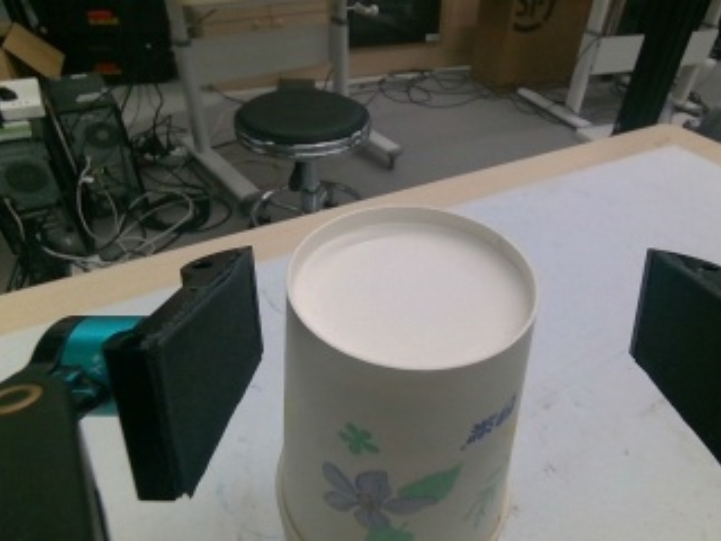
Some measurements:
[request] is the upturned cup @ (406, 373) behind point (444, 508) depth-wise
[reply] No
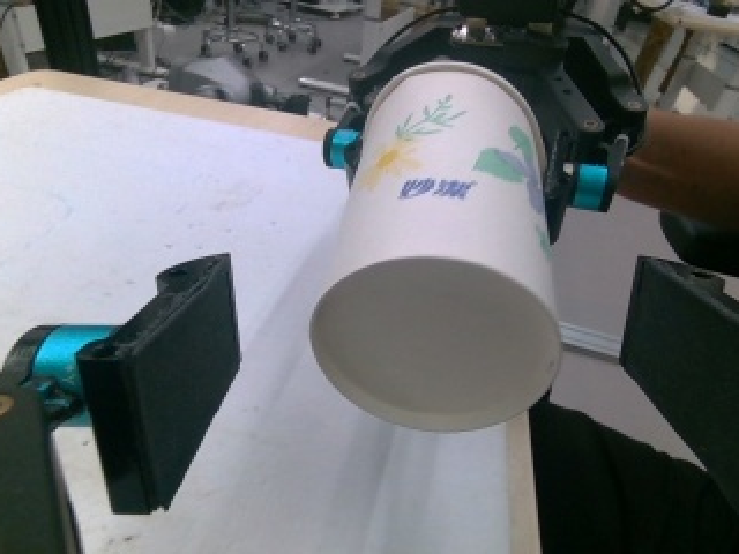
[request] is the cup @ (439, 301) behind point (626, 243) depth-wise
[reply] No
